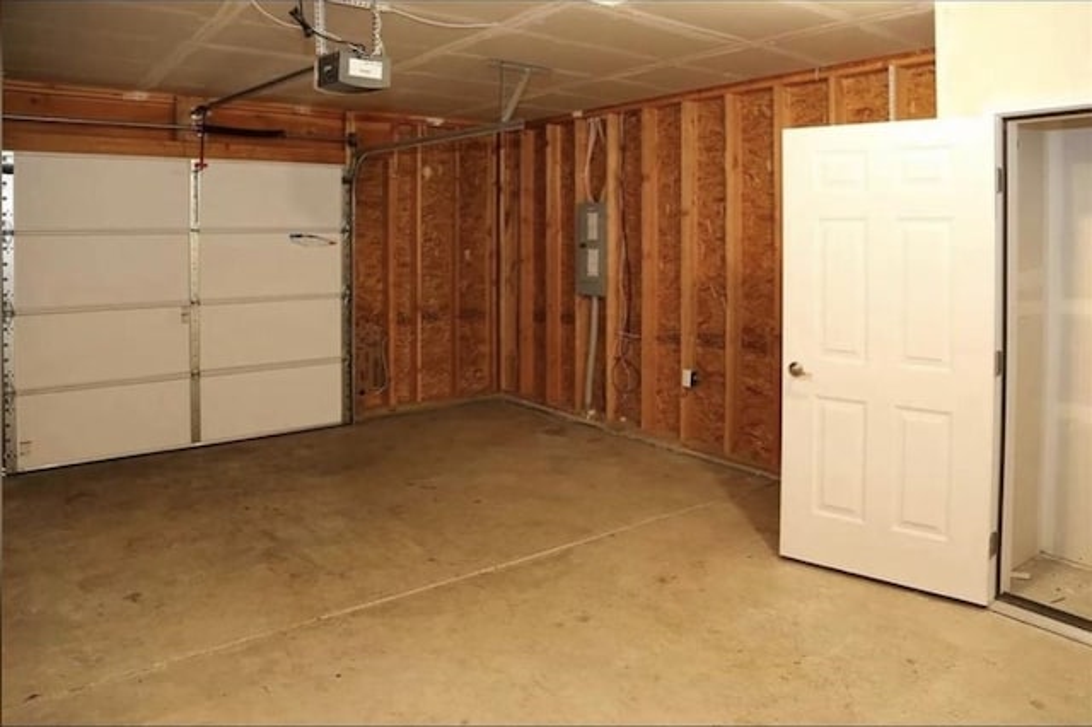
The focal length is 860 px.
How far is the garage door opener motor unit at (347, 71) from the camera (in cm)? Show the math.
Endpoints: (314, 70), (390, 70)
Actual span ≈ 30.3 cm
Span in pixels = 390 - 314 = 76 px
Depth = focal length × actual span / span in pixels = 860 × 30.3 / 76 = 342.9 cm
